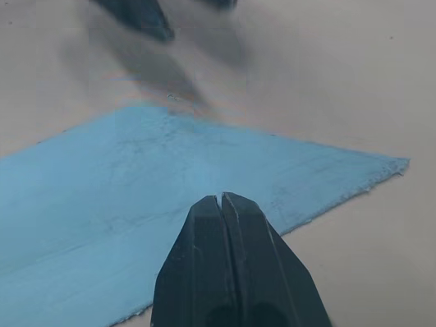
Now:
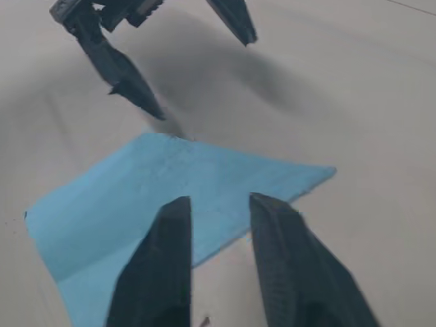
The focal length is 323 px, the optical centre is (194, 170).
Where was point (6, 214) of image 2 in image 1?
out of view
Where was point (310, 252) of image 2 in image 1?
on the gripper
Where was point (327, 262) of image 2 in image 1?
on the gripper
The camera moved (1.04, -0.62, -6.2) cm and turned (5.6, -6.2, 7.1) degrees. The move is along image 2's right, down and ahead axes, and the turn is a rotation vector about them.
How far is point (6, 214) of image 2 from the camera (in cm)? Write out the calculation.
Match in image 1: out of view, so can't triangulate
Depth by eye: about 21.3 cm
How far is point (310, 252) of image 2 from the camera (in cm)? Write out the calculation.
Match in image 1: it moves with the camera, so can't triangulate
Depth by eye: about 6.8 cm
